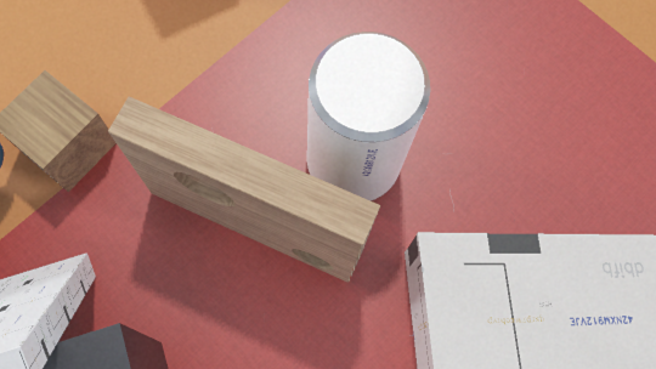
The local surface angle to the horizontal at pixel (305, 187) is 0°.
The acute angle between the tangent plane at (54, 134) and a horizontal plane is 0°.
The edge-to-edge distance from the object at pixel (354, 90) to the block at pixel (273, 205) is 0.025 m.
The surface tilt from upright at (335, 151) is 0°.
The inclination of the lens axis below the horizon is 72°.
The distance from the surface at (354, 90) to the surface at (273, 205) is 0.075 m.
